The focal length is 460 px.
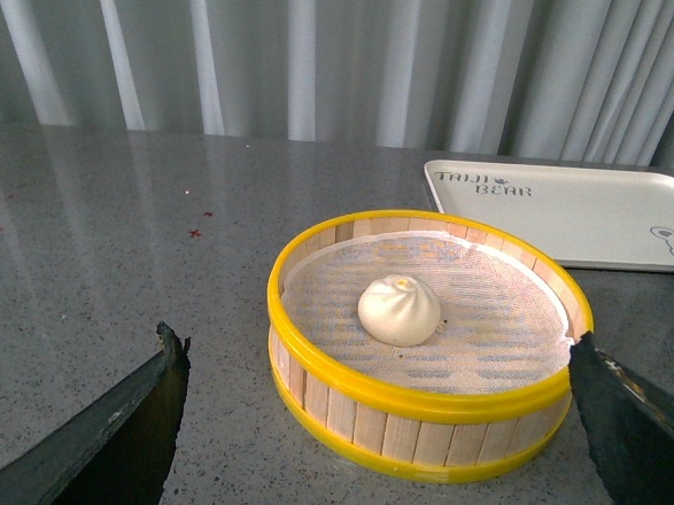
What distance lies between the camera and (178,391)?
92 mm

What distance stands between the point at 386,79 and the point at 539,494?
62.4cm

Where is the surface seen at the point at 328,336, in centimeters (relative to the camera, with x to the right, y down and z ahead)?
(-0.6, 6.0, 32.2)

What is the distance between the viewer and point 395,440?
0.815 ft

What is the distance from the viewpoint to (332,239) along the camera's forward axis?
0.396 meters

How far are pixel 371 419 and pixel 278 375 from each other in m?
0.083

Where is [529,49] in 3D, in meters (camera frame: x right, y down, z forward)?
(0.292, -0.306, 0.697)

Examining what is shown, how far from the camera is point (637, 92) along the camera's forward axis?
2.250ft

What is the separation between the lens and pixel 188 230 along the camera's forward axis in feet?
1.628

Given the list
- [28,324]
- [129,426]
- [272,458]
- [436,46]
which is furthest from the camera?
[436,46]

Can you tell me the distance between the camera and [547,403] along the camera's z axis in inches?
9.57

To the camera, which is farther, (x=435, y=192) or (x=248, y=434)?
(x=435, y=192)

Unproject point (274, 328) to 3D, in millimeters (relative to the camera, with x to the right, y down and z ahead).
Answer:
(-39, 48, 286)

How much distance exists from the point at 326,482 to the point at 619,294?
340 millimetres

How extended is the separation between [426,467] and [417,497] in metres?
0.018

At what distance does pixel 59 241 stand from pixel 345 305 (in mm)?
318

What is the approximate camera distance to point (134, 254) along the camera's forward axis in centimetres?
45.2

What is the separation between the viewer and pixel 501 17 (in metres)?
0.647

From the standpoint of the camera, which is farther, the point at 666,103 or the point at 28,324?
the point at 666,103

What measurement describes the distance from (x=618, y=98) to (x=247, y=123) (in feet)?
1.903

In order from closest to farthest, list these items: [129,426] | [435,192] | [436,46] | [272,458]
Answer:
1. [129,426]
2. [272,458]
3. [435,192]
4. [436,46]

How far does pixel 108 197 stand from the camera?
55.7cm

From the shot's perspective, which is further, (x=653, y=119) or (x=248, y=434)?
(x=653, y=119)
